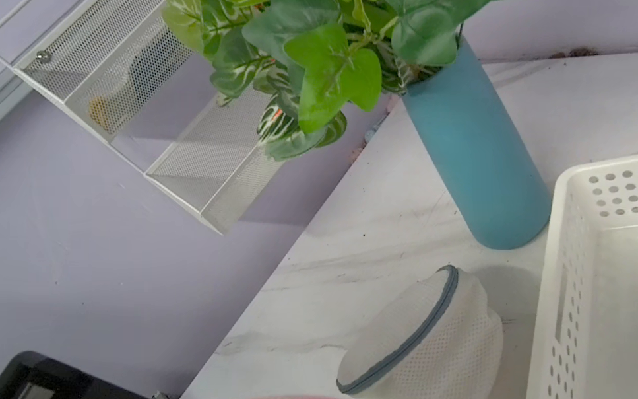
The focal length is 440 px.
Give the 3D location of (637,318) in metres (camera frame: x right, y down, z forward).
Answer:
(0.278, 0.095, 0.331)

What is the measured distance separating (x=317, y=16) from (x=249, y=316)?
55.5cm

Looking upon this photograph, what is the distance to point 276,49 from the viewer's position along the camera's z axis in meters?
0.317

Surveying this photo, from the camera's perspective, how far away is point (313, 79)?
27.4 centimetres

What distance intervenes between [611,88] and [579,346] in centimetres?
34.6

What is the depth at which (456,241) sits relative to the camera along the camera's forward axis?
1.789 ft

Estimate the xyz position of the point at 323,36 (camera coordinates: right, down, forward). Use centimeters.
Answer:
(0.6, -8.5, 27.5)

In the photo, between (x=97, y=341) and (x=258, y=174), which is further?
(x=97, y=341)

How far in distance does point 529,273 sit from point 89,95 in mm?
499

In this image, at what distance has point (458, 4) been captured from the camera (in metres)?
0.249

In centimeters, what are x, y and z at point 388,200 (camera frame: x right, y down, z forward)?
(11.3, 0.3, 70.1)

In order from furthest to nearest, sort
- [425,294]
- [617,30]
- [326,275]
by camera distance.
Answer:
[326,275]
[617,30]
[425,294]

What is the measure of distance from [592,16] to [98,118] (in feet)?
1.993

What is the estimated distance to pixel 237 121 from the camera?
748 millimetres

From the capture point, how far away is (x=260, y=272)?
83.6 centimetres

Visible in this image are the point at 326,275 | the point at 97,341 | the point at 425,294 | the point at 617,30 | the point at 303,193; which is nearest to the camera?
the point at 425,294

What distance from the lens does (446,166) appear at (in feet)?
1.412

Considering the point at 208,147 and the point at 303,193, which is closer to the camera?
the point at 208,147

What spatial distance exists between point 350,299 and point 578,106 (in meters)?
0.390

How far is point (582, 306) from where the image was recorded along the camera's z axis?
0.353 metres

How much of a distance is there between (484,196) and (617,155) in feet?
0.575

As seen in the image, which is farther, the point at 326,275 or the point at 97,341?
the point at 97,341

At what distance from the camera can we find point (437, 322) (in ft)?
1.196
